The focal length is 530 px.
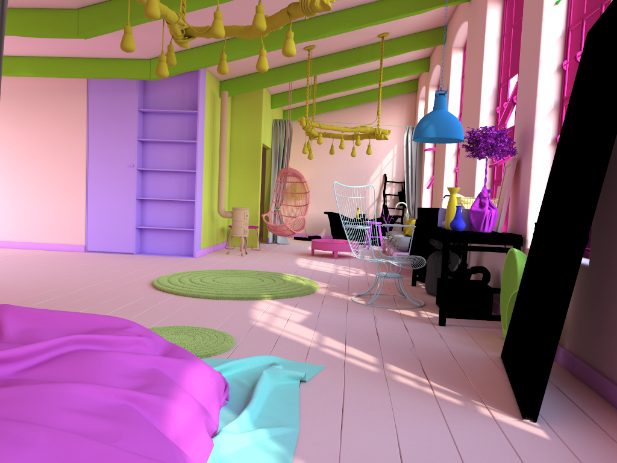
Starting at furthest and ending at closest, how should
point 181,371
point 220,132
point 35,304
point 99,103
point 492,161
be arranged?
point 220,132, point 99,103, point 492,161, point 35,304, point 181,371

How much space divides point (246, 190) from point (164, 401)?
890 cm

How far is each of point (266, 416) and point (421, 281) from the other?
15.9 ft

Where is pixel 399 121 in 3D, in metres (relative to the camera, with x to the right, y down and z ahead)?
(2.30, -2.94, 13.55)

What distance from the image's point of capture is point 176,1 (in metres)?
5.56

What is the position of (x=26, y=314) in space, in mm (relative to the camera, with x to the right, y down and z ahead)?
(-1272, 346, 2413)

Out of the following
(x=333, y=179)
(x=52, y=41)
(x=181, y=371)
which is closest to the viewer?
(x=181, y=371)

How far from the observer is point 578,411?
278cm

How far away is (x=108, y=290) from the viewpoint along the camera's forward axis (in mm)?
5554

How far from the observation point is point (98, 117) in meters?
8.58

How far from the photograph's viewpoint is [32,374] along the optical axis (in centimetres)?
192

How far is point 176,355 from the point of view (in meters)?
2.50

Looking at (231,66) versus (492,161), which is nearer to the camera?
(492,161)

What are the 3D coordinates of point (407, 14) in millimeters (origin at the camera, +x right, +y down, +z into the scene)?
(1367, -3073, 7371)

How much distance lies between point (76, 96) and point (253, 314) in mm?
5881

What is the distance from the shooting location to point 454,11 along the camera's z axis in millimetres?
8572

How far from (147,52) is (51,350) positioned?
6.22 m

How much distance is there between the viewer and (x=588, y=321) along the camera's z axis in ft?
10.7

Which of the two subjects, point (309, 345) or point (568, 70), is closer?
point (309, 345)

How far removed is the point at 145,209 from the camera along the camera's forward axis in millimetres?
8889

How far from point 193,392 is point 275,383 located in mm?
699

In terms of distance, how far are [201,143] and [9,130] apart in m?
3.16

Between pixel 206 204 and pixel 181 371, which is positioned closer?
pixel 181 371
